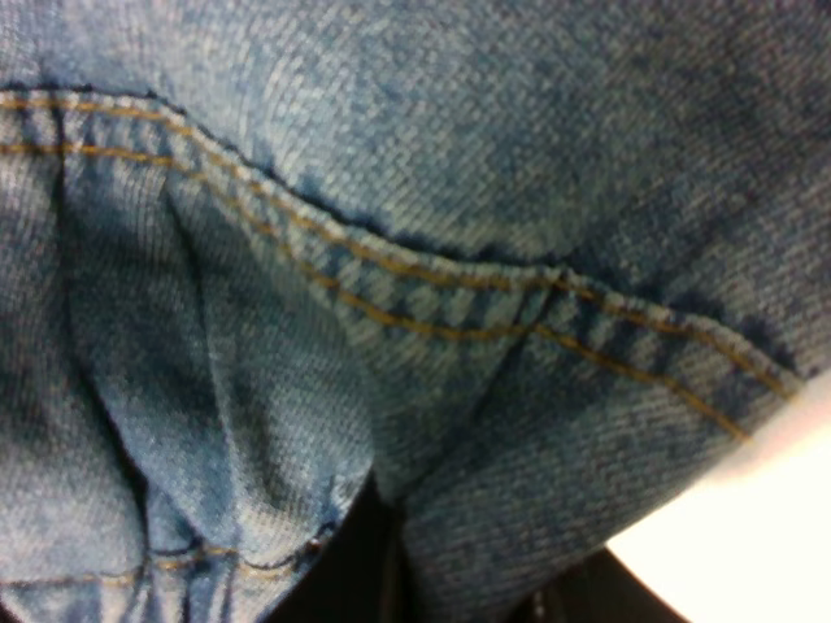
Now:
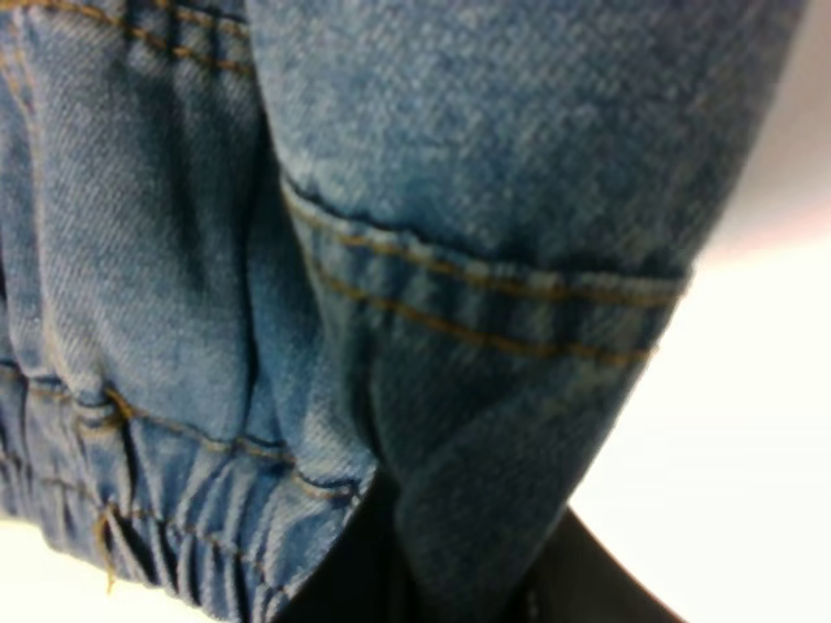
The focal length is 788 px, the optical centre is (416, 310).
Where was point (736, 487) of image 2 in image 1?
out of view
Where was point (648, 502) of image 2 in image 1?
out of view
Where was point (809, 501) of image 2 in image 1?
out of view
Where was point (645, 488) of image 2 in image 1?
out of view
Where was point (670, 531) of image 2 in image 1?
out of view
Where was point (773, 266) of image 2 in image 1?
out of view
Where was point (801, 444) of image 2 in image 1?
out of view
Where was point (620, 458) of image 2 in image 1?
out of view
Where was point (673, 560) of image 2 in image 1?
out of view
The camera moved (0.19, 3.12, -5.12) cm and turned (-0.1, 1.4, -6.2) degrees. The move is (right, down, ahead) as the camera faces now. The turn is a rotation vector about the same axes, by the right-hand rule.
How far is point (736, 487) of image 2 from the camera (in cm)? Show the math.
Match in image 1: out of view, so can't triangulate
Estimated depth ~ 17.4 cm
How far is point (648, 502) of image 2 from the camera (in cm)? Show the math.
Match in image 1: out of view, so can't triangulate
Estimated depth ~ 17.8 cm
